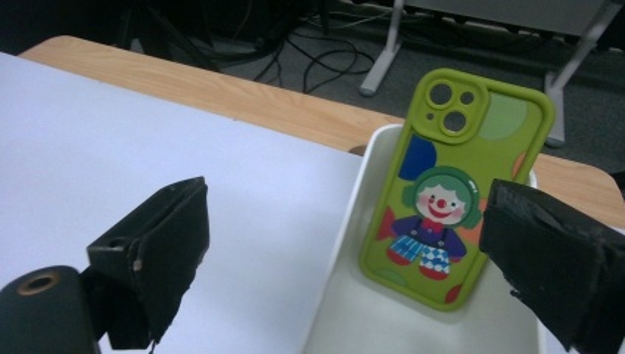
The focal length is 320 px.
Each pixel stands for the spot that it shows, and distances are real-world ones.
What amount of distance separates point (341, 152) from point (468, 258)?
16.0 centimetres

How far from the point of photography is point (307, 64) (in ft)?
5.178

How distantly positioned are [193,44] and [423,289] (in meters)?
1.474

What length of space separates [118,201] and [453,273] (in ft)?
0.926

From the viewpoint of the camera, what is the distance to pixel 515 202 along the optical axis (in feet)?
0.261

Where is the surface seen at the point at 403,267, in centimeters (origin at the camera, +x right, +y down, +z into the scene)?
(6.4, 6.4, 22.4)

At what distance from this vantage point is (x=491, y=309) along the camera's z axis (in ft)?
0.644

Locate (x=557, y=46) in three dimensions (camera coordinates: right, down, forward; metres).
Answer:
(1.269, -0.669, 1.640)

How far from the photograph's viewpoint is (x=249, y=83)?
438mm

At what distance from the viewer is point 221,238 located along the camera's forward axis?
0.867 ft

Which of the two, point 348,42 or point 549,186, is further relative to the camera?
point 348,42

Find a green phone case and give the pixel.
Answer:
[451, 183]

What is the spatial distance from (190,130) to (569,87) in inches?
68.75

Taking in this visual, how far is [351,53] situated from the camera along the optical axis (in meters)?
1.630

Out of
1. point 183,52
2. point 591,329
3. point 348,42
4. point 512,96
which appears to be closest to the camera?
point 591,329

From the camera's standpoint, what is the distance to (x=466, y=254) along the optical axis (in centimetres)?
20.6

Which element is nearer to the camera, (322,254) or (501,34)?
(322,254)

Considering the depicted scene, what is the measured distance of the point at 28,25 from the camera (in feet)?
3.439

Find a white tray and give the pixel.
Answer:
(351, 221)
